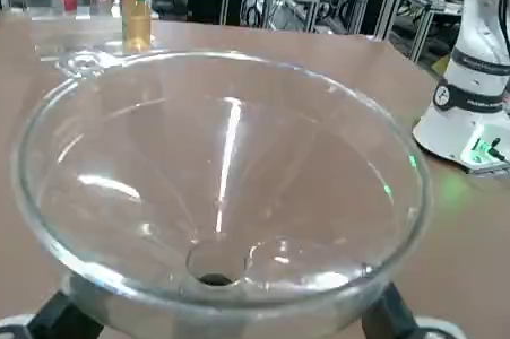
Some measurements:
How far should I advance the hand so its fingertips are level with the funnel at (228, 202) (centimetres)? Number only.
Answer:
2.7
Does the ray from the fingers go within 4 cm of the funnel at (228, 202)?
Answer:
Yes
